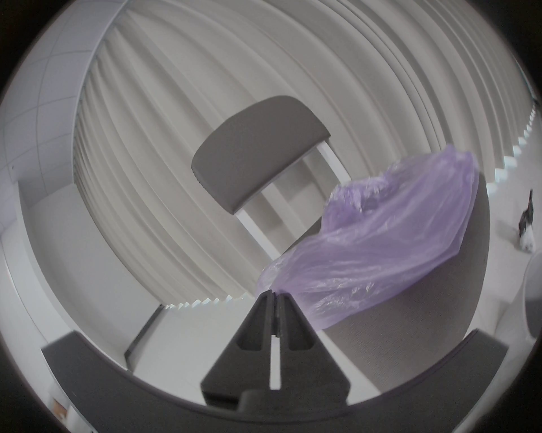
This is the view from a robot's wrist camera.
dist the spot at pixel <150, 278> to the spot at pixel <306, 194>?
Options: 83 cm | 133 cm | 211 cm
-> 211 cm
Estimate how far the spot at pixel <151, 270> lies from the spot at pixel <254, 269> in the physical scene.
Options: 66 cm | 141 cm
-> 141 cm
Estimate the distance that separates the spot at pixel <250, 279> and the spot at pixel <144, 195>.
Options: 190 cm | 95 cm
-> 95 cm
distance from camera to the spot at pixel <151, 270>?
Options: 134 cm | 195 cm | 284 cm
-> 134 cm
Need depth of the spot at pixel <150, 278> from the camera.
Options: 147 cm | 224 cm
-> 147 cm
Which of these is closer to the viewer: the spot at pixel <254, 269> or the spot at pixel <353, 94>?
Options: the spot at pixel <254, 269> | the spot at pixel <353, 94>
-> the spot at pixel <353, 94>
